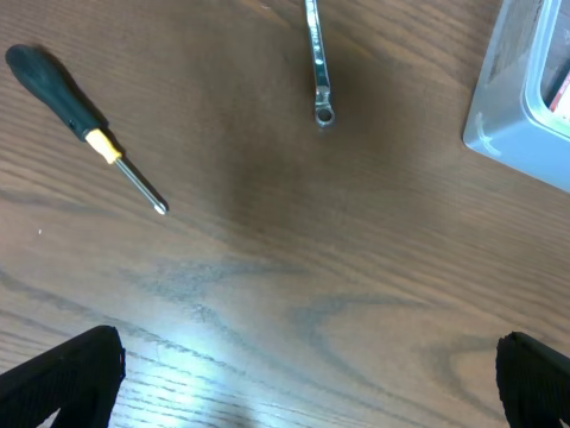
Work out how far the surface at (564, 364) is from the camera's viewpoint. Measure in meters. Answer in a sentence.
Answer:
In this image, the depth of the surface at (564, 364) is roughly 0.071 metres.
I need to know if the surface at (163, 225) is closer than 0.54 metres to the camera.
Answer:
Yes
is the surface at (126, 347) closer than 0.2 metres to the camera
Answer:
No
